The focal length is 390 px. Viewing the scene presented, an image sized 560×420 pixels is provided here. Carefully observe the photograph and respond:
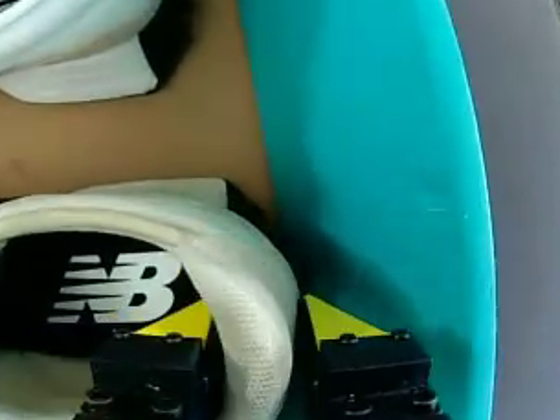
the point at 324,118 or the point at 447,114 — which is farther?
the point at 324,118

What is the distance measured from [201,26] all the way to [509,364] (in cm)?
34.2

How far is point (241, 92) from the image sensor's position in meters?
0.19

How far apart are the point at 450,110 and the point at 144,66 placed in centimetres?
13.5

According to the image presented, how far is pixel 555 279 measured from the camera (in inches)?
11.04

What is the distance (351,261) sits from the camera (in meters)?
0.13

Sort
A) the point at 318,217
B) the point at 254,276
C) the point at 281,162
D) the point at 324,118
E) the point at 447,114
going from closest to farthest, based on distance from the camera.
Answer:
1. the point at 447,114
2. the point at 254,276
3. the point at 324,118
4. the point at 318,217
5. the point at 281,162

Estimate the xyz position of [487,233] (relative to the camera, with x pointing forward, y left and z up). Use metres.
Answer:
(0.075, -0.045, -0.006)

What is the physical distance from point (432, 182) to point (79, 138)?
0.16m

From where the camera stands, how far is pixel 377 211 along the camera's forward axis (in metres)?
0.11

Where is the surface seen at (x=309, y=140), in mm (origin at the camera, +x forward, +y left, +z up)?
(144, -11, 26)

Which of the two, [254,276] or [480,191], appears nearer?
[480,191]

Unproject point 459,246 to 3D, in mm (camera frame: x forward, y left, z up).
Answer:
(78, -39, -9)

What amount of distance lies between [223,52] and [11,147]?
122 mm

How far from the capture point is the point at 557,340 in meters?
0.29

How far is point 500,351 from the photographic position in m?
0.26

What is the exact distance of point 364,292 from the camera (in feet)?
0.42

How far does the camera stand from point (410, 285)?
0.10m

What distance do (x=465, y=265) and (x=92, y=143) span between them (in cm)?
16.9

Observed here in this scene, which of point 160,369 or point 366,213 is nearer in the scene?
point 160,369

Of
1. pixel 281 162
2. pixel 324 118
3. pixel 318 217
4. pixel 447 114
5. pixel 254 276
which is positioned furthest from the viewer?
pixel 281 162

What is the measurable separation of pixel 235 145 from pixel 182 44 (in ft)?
0.20

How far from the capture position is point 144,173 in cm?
18.1
